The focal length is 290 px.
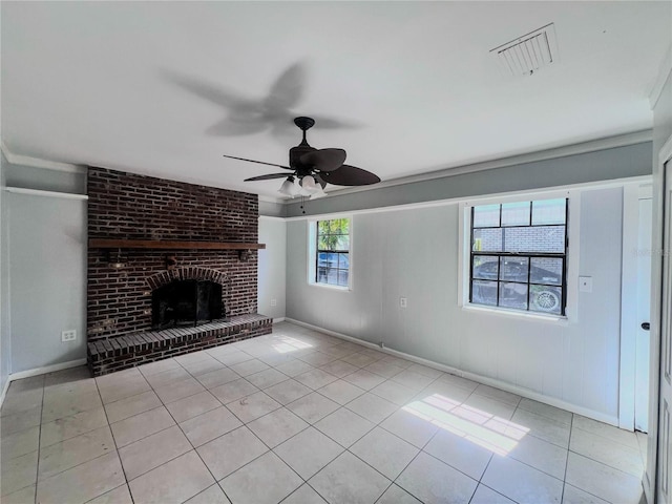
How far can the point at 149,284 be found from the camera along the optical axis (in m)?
4.10

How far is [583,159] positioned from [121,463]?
4.49m

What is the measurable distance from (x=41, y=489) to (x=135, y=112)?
2567 millimetres

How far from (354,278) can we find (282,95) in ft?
10.3

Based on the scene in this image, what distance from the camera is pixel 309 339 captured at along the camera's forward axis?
4691 mm

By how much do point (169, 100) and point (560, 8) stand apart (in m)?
2.22

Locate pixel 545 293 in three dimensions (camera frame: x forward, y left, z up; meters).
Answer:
(2.93, -2.14, -0.42)

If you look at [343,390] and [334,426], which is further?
[343,390]

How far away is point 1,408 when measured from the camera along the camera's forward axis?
2.60 meters

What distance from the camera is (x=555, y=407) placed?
2775 millimetres

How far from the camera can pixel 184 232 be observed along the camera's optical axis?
14.6ft

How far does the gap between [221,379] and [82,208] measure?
2.78 metres

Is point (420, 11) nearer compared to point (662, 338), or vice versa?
point (420, 11)

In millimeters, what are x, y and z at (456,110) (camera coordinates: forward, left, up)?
(2086, -876, 1028)

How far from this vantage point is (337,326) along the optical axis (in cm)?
488

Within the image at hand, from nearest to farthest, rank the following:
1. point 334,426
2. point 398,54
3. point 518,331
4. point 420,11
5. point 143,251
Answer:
point 420,11 < point 398,54 < point 334,426 < point 518,331 < point 143,251

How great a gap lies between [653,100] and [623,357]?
2036mm

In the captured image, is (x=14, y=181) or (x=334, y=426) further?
(x=14, y=181)

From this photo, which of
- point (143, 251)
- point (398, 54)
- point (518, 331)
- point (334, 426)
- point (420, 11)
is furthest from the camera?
point (143, 251)

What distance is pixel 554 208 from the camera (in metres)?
2.86

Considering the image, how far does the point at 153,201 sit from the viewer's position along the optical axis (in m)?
4.13

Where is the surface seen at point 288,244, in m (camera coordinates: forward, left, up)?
(5.84, 0.97, 0.16)

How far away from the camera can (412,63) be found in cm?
156
